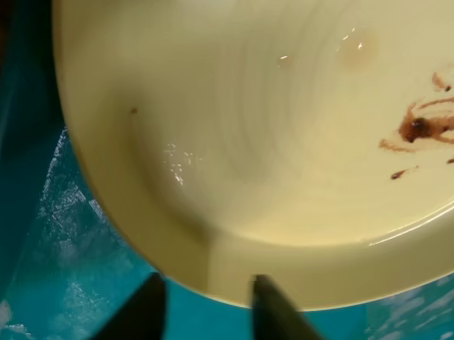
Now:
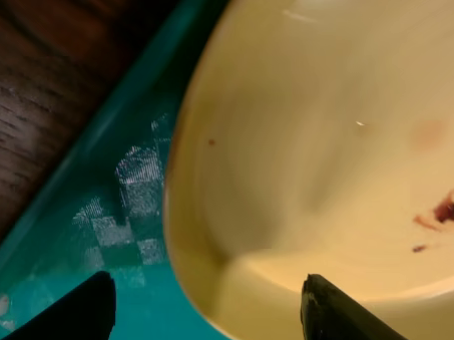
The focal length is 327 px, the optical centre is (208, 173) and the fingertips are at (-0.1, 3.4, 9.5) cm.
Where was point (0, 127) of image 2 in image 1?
out of view
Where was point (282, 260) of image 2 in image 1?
[265, 218]
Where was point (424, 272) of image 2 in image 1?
[413, 198]
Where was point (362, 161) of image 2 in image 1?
[300, 97]
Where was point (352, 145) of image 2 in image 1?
[280, 82]
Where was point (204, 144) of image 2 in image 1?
[127, 115]
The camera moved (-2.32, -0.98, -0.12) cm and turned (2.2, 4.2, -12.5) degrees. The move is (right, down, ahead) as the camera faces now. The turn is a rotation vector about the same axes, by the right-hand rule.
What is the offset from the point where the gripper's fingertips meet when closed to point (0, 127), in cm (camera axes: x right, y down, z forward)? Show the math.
Match in image 1: out of view, so can't triangulate
Depth ≈ 8.5 cm
Right of the camera = (x - centre x) * depth / focal length = (0 - 208) * 8.5 / 327 = -5.4 cm
Down from the camera = (y - centre y) * depth / focal length = (127 - 173) * 8.5 / 327 = -1.2 cm
From the fingertips = (right, down, depth) - fingertips = (-5.4, -1.2, 8.5) - (-0.1, 3.4, 9.5) = (-5.3, -4.6, -1.0) cm
Would closing now pinch that exact spot? no
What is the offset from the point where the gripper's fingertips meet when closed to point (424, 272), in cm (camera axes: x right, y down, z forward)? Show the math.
Match in image 1: (413, 198)
Lens distortion: small
Without the rotation = (413, 198) rotated by (-2.2, -4.2, 12.5) degrees = (371, 249)
Disparity in x = 371 - 424 = -53 px
Pixels from centre = 371 - 208 = 163 px
Depth = (focal length * move right - pixels from centre * move ahead) / disparity = (327 * (-2.32) - 163 * (-0.12)) / (-53) = (-758.64 - (-19.56)) / (-53) = -739.08 / (-53) = 13.9 cm
Right of the camera = (x - centre x) * depth / focal length = (424 - 208) * 13.9 / 327 = 9.2 cm
Down from the camera = (y - centre y) * depth / focal length = (272 - 173) * 13.9 / 327 = 4.2 cm
From the fingertips = (right, down, depth) - fingertips = (9.2, 4.2, 13.9) - (-0.1, 3.4, 9.5) = (9.3, 0.8, 4.4) cm
Would closing now pinch that exact spot? no
